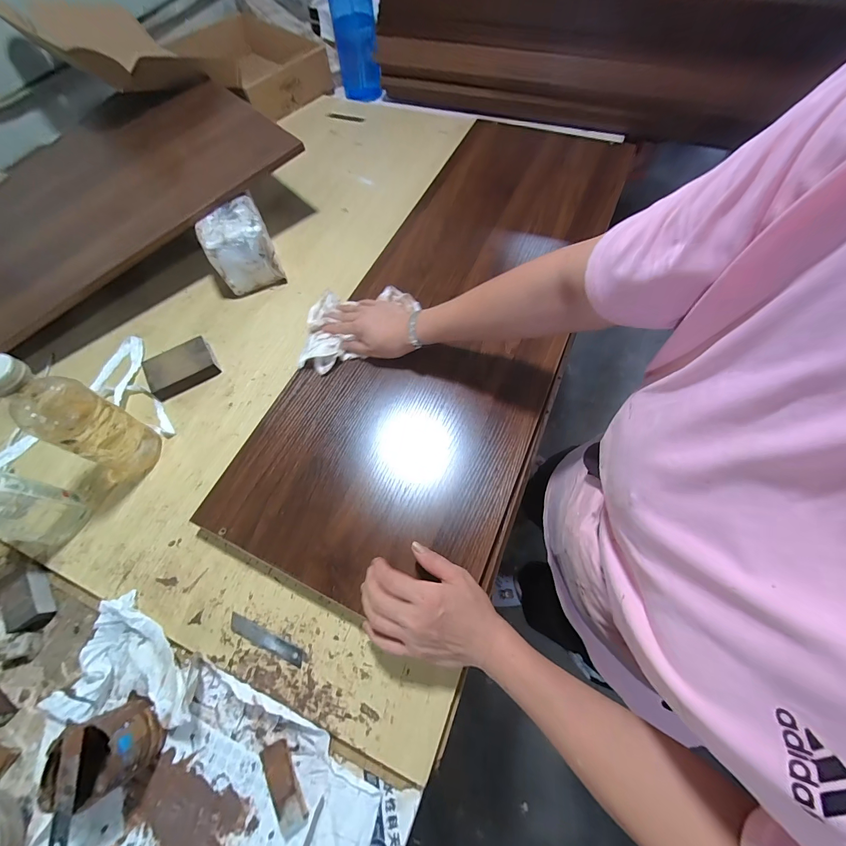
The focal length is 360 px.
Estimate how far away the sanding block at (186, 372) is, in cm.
57.5
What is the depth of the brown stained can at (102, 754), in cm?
35.6
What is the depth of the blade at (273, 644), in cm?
41.5
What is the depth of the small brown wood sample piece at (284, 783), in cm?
36.2
